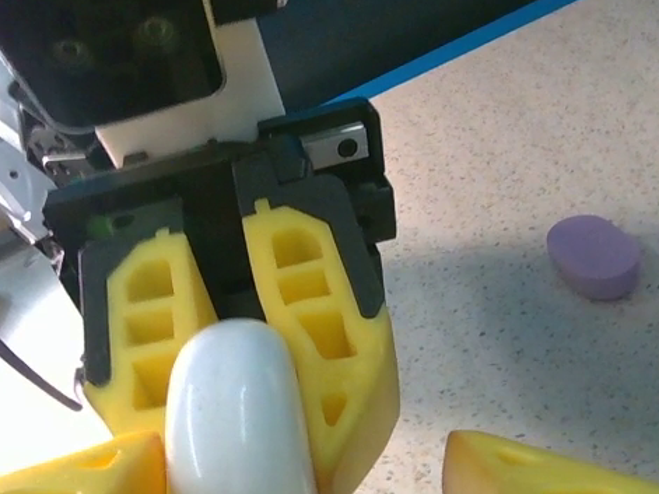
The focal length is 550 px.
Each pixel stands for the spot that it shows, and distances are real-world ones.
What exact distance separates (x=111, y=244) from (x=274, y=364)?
0.196 ft

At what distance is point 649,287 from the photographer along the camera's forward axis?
332mm

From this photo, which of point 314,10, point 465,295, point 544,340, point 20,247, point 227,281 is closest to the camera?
point 227,281

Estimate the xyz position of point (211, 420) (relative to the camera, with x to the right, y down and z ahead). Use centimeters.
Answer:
(-1.8, 2.7, 8.3)

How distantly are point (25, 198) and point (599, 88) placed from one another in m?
0.469

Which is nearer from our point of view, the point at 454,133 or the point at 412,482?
the point at 412,482

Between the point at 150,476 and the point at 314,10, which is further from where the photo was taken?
the point at 314,10

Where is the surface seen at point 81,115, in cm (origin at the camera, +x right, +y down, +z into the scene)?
(-5.6, -3.0, 12.0)

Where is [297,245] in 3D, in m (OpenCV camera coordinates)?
(-0.008, 0.000, 0.126)

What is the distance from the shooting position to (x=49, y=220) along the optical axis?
0.144 metres

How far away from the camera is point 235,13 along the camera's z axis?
125 mm

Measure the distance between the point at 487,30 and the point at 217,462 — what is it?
2.257 feet

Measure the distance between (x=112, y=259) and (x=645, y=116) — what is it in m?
0.445

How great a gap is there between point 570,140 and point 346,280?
0.399 meters

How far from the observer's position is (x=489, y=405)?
318mm

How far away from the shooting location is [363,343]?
0.354 feet

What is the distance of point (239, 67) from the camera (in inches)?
5.78

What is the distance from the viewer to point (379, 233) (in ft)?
0.564

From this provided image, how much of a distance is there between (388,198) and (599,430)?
0.662 feet

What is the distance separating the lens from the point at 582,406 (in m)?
0.297

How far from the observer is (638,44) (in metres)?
0.514

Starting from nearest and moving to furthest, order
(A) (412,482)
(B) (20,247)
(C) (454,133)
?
(A) (412,482), (C) (454,133), (B) (20,247)

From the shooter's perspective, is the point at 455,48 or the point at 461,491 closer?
the point at 461,491
